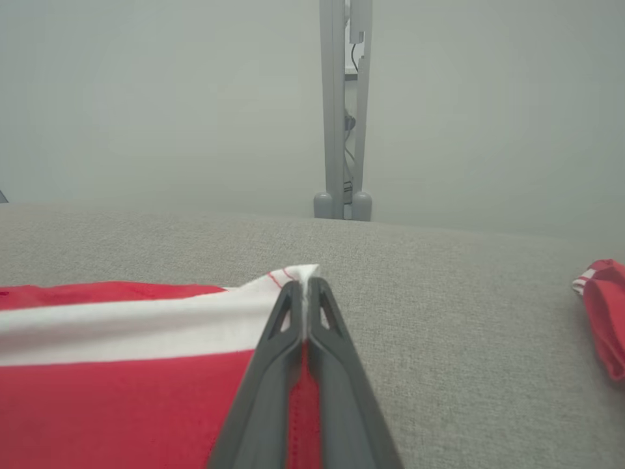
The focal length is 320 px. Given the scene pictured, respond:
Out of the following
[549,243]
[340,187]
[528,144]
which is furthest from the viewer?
[340,187]

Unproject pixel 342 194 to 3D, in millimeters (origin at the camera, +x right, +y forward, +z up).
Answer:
(58, 635, 77)

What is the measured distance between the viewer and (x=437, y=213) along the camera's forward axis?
2.016 feet

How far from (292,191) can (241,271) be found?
0.390 meters

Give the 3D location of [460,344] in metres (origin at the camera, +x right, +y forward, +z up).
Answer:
(0.093, 0.199, -0.070)

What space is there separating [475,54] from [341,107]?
204 millimetres

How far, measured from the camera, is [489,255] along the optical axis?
11.02 inches

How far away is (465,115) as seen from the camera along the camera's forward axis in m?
0.518

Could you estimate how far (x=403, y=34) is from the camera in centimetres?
48.6

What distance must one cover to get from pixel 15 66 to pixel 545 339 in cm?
95.4

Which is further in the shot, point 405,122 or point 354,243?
point 405,122

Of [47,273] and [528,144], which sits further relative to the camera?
[528,144]

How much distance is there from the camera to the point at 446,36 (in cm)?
47.3

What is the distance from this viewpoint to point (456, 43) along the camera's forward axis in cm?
47.5

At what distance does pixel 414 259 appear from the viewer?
279 mm

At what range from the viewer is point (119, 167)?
2.341 feet

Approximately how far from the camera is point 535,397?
0.168m

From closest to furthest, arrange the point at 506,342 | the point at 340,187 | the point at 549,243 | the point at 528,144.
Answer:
the point at 506,342
the point at 549,243
the point at 528,144
the point at 340,187

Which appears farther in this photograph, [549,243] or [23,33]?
[23,33]

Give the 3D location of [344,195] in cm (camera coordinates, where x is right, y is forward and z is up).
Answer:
(6.1, 64.3, 7.6)

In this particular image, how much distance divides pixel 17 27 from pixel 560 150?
3.197ft

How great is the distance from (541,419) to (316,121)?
1.702 feet

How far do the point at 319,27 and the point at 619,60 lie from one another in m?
0.410
